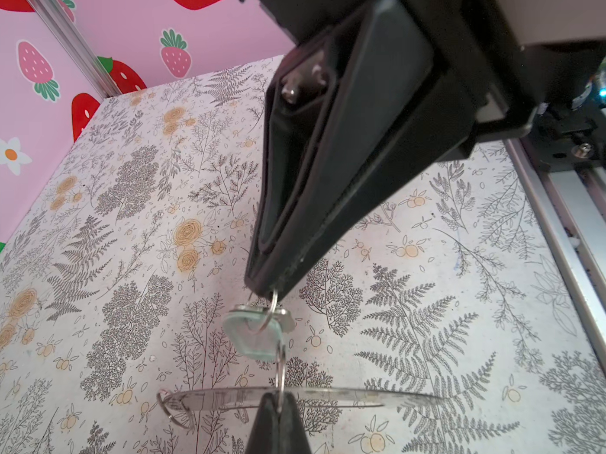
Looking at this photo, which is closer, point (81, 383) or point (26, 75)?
point (81, 383)

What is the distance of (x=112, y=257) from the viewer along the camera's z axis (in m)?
0.364

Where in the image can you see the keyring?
(218, 401)

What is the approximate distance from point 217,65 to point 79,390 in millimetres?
611

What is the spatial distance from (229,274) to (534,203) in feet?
1.015

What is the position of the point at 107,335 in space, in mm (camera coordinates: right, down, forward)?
(-218, 113, 301)

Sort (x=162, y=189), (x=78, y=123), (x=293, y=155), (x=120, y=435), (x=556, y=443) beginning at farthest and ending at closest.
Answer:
(x=78, y=123) > (x=162, y=189) > (x=120, y=435) > (x=556, y=443) > (x=293, y=155)

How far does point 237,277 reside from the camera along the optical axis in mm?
310

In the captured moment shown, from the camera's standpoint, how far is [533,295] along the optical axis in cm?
24.8

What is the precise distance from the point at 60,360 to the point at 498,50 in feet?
1.403

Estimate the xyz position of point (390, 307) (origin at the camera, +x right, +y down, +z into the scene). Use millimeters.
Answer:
(76, 68, 262)

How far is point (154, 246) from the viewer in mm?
359

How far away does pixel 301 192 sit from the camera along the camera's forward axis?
8.9cm

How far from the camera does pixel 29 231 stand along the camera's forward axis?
434 millimetres

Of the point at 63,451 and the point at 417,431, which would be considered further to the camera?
the point at 63,451

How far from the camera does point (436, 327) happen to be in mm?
246

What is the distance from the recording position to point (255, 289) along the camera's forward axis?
0.303ft

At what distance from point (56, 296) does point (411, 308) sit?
0.424 meters
